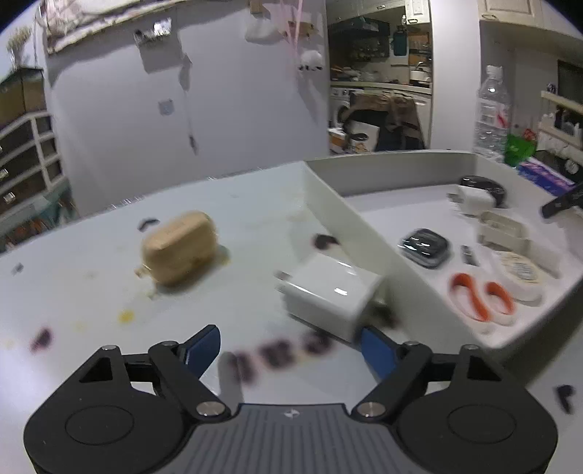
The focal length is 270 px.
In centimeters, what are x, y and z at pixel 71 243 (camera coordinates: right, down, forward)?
(-30.4, -3.2, 28.8)

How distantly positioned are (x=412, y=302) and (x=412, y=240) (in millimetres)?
91

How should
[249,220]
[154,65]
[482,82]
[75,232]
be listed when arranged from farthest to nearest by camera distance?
[482,82]
[154,65]
[75,232]
[249,220]

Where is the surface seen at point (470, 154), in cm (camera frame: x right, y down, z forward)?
(28.3, -17.6, 33.3)

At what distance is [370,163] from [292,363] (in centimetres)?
25.5

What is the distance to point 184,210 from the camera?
1.045 feet

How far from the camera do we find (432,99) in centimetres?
146.2

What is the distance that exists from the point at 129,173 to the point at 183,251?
90.8 cm

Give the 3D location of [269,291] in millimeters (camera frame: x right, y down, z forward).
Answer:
(-16, 18, 197)

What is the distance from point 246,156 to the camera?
998mm

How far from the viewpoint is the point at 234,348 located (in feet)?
0.520

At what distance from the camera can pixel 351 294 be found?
5.93 inches

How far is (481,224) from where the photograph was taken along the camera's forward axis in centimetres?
21.4

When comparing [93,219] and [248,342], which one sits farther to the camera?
[93,219]

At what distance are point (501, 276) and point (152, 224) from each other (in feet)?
1.198

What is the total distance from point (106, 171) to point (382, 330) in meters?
1.076

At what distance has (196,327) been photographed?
0.566 feet

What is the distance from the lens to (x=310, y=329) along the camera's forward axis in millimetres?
167

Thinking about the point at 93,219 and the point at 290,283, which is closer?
the point at 290,283

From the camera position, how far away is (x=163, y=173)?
91.5 cm

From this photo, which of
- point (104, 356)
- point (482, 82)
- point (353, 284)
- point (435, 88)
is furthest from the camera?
point (435, 88)

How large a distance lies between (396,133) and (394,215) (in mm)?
1074

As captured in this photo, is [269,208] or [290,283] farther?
[269,208]
